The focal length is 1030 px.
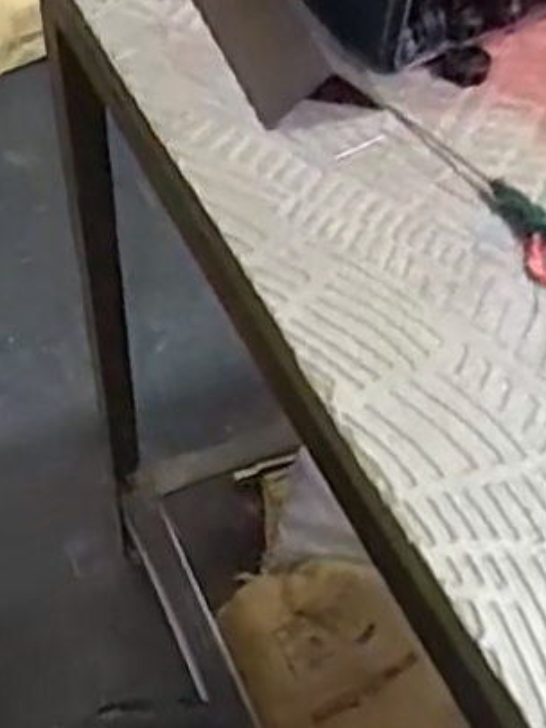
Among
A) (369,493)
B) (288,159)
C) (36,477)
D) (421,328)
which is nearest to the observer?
(369,493)

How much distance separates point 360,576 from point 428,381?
73.0 centimetres

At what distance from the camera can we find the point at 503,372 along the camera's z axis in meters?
0.344

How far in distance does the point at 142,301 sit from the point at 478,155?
0.912m

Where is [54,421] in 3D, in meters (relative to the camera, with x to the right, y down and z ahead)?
(-0.268, 0.070, 1.249)

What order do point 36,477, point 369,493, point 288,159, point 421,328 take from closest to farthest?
point 369,493
point 421,328
point 288,159
point 36,477

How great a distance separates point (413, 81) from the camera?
1.411 ft

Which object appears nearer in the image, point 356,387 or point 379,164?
point 356,387

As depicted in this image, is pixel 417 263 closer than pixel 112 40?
Yes

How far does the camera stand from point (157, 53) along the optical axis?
0.431 meters

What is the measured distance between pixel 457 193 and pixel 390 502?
13.7cm

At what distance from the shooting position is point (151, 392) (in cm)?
132.6

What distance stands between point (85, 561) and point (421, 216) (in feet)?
2.765

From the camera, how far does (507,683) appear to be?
0.285 meters

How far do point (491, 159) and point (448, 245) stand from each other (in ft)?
0.181

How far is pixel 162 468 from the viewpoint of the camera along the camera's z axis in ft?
3.562

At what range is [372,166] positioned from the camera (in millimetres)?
397

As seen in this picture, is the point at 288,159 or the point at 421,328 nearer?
the point at 421,328

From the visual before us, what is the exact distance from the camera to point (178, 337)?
1.313m

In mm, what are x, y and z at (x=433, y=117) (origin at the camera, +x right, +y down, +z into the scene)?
(64, -100, 419)

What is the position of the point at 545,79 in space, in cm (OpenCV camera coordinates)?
(11.3, -11.9, 43.8)

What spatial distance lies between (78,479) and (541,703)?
0.965 m

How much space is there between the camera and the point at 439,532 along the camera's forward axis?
1.008ft
